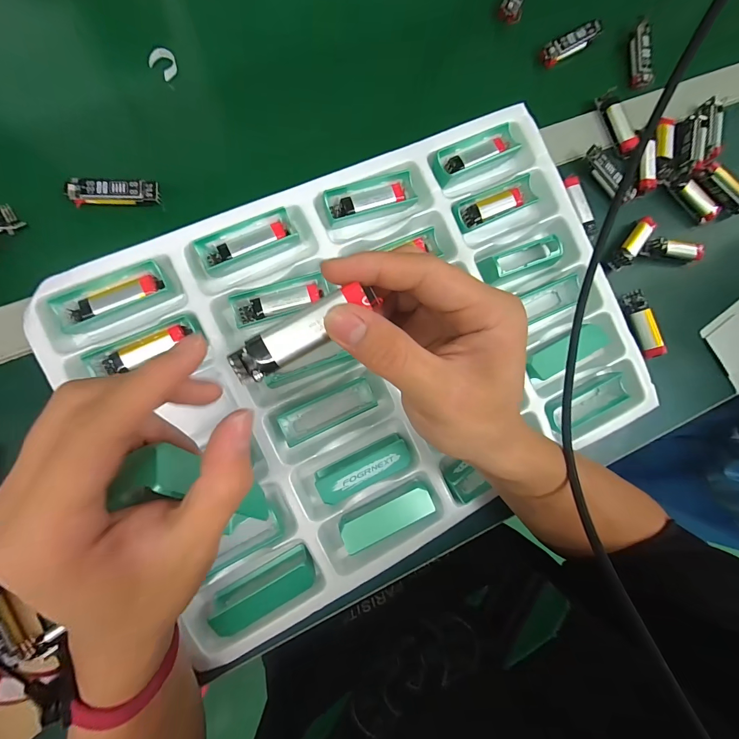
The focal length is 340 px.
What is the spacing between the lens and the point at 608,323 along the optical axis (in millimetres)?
326

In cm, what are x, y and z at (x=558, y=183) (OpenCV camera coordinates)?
(17.7, -17.4, 32.0)

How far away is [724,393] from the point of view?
1.233 ft

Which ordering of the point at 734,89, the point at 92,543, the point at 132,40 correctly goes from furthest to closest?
the point at 132,40 → the point at 734,89 → the point at 92,543

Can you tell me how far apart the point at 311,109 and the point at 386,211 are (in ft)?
3.030

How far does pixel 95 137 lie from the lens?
2.567 feet

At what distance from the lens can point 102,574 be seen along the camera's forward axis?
0.117 metres

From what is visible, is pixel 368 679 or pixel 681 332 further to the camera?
pixel 681 332

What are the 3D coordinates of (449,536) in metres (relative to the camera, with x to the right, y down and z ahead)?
(0.072, 0.152, 0.312)

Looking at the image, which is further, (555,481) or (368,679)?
(368,679)

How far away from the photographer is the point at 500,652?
21.4 cm

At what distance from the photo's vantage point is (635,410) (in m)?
0.324

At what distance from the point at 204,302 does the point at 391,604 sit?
11.99 inches

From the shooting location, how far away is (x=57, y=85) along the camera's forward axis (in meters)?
0.684

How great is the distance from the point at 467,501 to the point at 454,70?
92.8 cm

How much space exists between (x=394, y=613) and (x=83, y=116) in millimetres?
1081

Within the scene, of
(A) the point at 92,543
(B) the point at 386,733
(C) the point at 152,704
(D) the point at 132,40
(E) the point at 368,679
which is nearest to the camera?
(A) the point at 92,543

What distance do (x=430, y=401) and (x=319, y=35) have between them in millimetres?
1131

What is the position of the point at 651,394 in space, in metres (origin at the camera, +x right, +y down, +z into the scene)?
(0.267, 0.023, 0.326)

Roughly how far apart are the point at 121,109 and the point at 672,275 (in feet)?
3.667

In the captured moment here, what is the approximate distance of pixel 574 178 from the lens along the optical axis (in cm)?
33.8

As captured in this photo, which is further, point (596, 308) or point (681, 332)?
point (681, 332)

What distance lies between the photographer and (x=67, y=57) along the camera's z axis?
67.4cm
